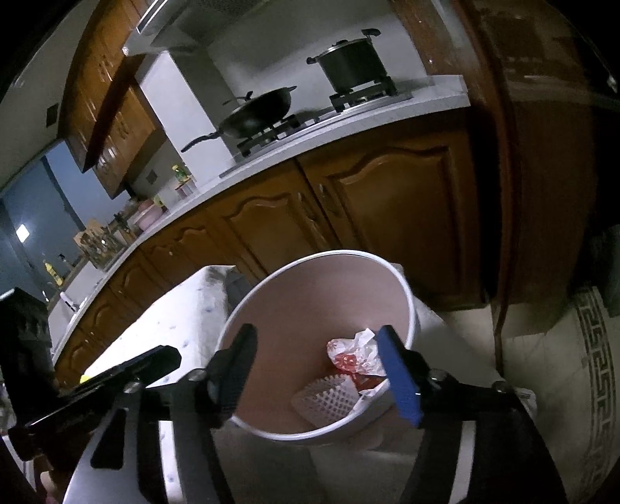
foreground pick, the surface at (486, 332) vs the surface at (328, 317)	the surface at (328, 317)
camera range to the surface at (198, 76)	0.782 m
the surface at (151, 280) z distance from camera	1.354 m
camera-to-surface at (190, 190) distance	1.275 m
the surface at (370, 238) to the surface at (117, 352) depth separation	0.293 m
